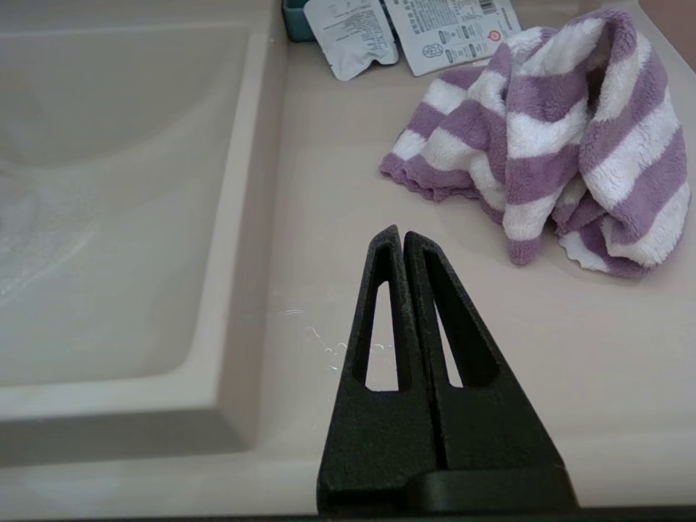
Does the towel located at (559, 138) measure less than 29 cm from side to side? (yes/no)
yes
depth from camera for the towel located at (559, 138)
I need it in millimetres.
262 mm
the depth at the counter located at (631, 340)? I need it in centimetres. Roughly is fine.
27 cm
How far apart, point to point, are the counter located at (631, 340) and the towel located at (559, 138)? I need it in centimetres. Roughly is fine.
12 cm
